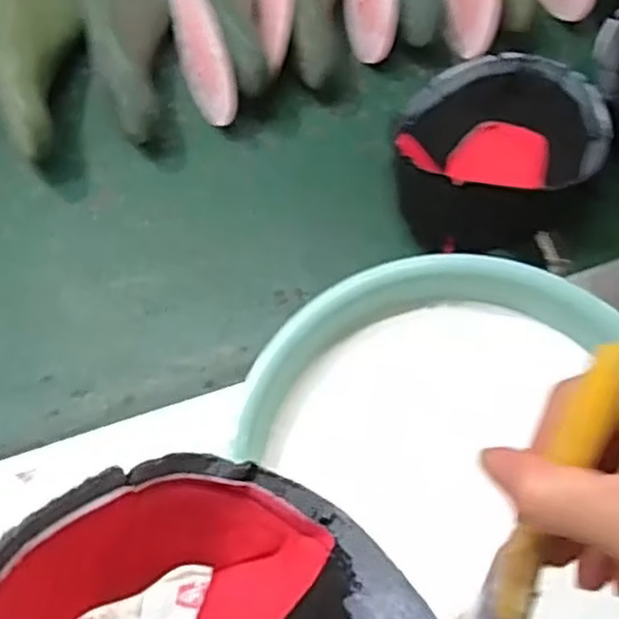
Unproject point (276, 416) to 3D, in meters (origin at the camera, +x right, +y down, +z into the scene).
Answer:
(-0.022, 0.073, 0.522)

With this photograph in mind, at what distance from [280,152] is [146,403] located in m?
0.27

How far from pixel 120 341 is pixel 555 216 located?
41.0 centimetres

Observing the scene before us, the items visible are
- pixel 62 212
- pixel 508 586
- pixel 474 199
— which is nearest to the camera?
pixel 508 586

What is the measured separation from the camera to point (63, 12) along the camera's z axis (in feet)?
2.37

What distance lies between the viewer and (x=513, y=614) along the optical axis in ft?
0.86

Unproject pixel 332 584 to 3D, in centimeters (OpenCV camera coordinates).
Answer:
(1.1, 12.3, 34.7)

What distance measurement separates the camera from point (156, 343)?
67.2 cm

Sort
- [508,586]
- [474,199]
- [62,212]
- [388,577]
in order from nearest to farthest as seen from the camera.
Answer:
[508,586], [388,577], [474,199], [62,212]

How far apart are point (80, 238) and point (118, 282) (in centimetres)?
6.0

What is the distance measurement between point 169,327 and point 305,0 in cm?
32.7

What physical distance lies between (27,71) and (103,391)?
292mm

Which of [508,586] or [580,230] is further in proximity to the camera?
[580,230]

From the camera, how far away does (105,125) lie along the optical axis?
745 millimetres

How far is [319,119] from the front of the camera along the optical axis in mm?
741

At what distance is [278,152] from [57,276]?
23.5 centimetres

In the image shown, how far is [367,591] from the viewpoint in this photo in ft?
1.11

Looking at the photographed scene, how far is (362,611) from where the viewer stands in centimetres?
33.3

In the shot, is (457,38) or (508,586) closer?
(508,586)

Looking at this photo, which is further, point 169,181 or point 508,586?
point 169,181

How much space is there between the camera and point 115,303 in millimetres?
684

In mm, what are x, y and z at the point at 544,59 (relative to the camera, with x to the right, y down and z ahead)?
(235, -250, 737)

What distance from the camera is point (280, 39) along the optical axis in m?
0.71
